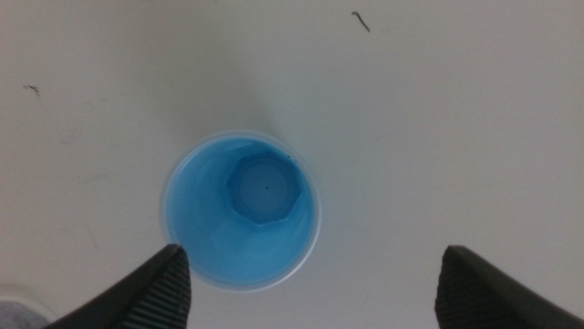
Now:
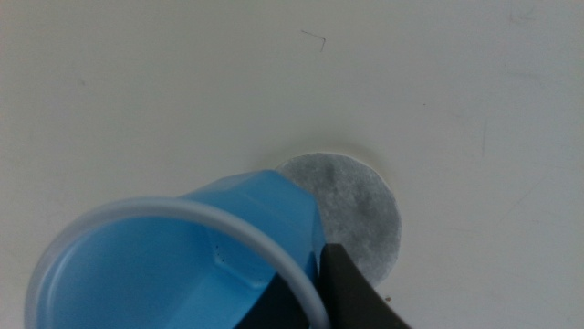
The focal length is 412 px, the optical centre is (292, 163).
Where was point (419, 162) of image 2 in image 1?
[75, 276]
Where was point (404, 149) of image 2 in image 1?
[60, 271]
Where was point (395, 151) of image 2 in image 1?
[54, 276]
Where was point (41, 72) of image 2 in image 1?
out of view
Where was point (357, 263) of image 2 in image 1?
on the gripper
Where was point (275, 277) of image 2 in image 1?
on the gripper
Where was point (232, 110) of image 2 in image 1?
out of view
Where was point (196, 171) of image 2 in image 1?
out of view
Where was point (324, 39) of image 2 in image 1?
out of view
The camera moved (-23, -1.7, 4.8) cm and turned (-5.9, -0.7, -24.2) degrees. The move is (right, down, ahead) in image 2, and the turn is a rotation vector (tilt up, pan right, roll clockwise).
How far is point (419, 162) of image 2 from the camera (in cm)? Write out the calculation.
In image 1: (75, 276)
Lens distortion: small
Corrected for the turn = (75, 276) rotated by (5.9, 0.7, 24.2) degrees = (66, 137)
Shift in x = 66 - 419 = -353 px
Pixels from centre = 66 - 292 = -226 px
Depth = (focal length * move right - pixels from centre * move ahead) / shift = (412 * (-23) - (-226) * 4.8) / (-353) = (-9476 - (-1084.8)) / (-353) = -8391.2 / (-353) = 23.8 cm
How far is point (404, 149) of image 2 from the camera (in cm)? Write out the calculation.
In image 1: (60, 271)
Lens distortion: small
Corrected for the turn = (60, 271) rotated by (5.9, 0.7, 24.2) degrees = (54, 126)
Shift in x = 54 - 404 = -350 px
Pixels from centre = 54 - 292 = -238 px
Depth = (focal length * move right - pixels from centre * move ahead) / shift = (412 * (-23) - (-238) * 4.8) / (-350) = (-9476 - (-1142.4)) / (-350) = -8333.6 / (-350) = 23.8 cm
